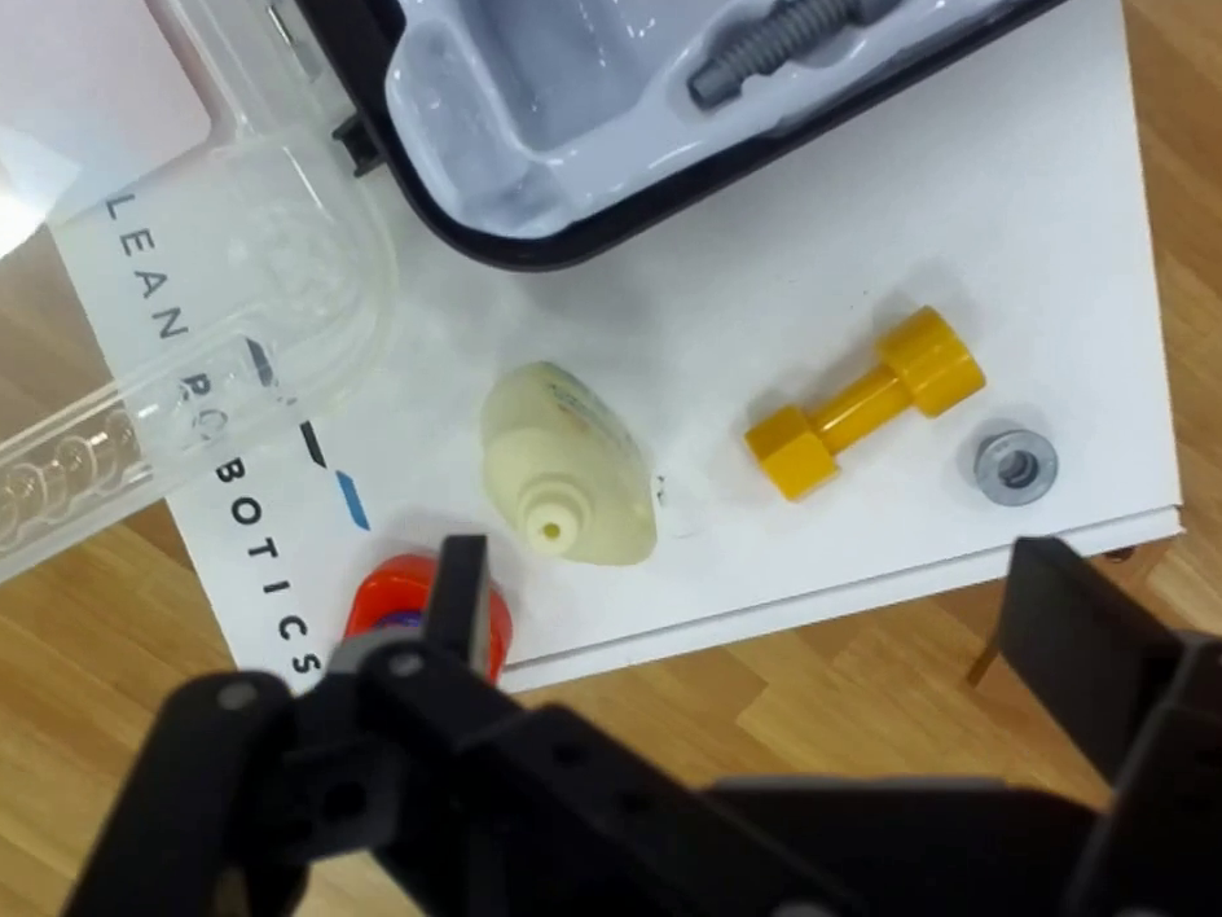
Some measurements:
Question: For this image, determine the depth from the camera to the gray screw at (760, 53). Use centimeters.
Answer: 22.6 centimeters

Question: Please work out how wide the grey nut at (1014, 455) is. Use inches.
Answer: 1.0 inches

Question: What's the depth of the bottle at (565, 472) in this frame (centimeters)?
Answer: 22.8 centimeters

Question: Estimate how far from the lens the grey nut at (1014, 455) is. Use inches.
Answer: 11.9 inches

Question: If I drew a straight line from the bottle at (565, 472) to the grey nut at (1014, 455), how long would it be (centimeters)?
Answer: 16.1 centimeters

